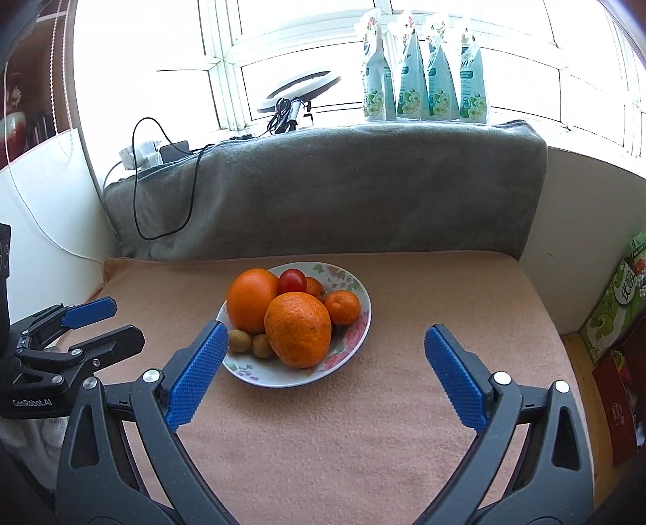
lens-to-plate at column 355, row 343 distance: 9 inches.
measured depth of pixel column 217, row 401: 8 inches.
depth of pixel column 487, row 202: 11 inches.
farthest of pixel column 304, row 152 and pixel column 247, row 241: Pixel column 247, row 241.
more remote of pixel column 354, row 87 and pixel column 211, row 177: Pixel column 354, row 87.
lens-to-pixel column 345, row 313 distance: 9 inches.
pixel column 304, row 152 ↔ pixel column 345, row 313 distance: 7 inches.
